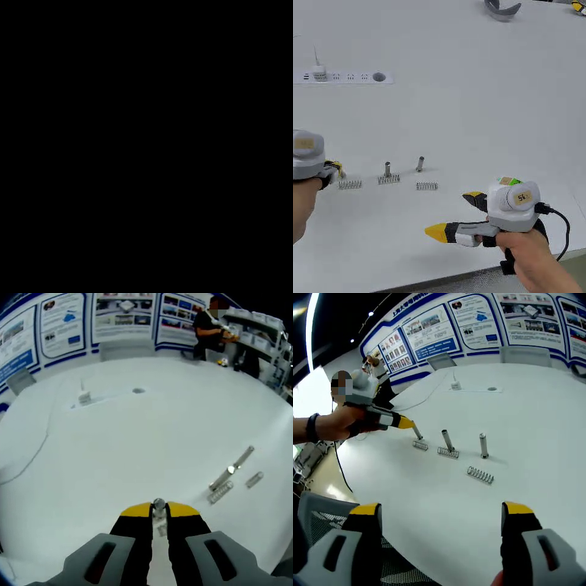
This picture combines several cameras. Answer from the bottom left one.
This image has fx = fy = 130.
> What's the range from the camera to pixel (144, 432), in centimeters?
26.9 centimeters
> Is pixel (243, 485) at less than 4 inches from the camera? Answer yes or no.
No
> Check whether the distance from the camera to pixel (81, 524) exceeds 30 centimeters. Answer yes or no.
No
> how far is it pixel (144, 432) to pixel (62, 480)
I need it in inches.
7.4 inches
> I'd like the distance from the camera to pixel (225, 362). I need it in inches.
38.4 inches
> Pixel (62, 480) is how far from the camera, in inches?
7.2 inches
